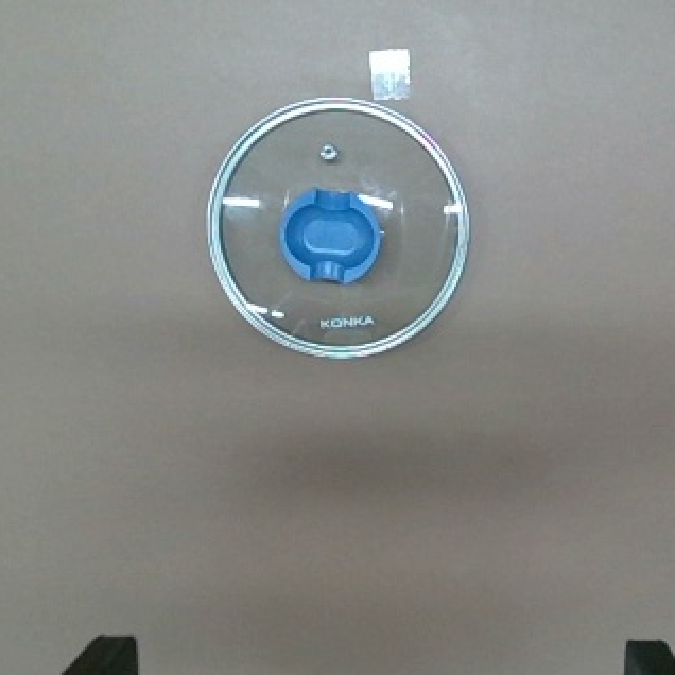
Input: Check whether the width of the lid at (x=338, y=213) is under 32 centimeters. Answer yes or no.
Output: yes
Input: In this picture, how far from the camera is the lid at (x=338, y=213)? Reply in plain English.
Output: Measured from the camera, the lid at (x=338, y=213) is 49.7 centimeters away.
